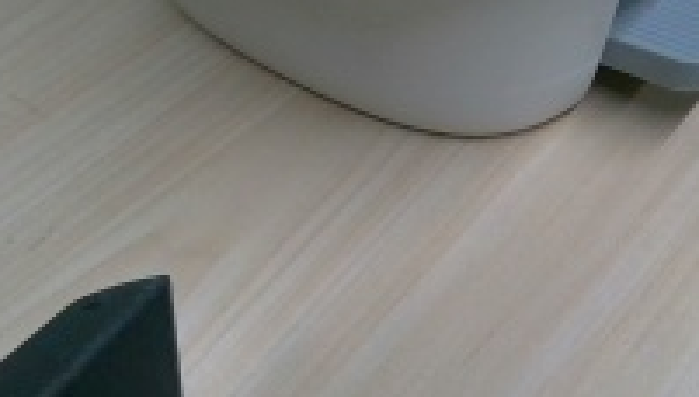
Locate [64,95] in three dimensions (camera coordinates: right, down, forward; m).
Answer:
(-0.090, -0.032, 0.253)

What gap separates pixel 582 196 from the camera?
8.46 inches

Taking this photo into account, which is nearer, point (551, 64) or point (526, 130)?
point (551, 64)

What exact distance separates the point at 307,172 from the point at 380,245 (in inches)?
1.36

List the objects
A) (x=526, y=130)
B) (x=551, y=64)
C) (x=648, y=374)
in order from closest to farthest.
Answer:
(x=648, y=374) < (x=551, y=64) < (x=526, y=130)

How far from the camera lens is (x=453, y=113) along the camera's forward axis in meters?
0.221

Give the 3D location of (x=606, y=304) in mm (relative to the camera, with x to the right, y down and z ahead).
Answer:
(68, 28, 193)

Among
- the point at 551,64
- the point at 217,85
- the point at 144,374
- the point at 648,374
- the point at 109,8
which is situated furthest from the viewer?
the point at 109,8

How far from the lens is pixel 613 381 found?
179 millimetres

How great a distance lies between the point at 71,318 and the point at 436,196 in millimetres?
143

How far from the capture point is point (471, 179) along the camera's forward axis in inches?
8.73

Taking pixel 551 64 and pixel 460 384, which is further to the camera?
pixel 551 64

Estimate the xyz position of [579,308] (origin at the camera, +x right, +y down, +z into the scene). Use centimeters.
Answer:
(6.1, 2.9, 19.2)

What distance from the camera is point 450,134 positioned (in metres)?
0.230

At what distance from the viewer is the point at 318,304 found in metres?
0.198

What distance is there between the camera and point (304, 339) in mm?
192

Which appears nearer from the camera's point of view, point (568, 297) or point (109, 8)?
point (568, 297)

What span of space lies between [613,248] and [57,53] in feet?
0.627

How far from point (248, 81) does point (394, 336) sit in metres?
0.105

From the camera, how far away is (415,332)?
19.1 centimetres

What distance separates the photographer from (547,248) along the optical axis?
0.205m

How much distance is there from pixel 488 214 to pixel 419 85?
0.041 metres

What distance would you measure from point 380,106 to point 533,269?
0.068 m
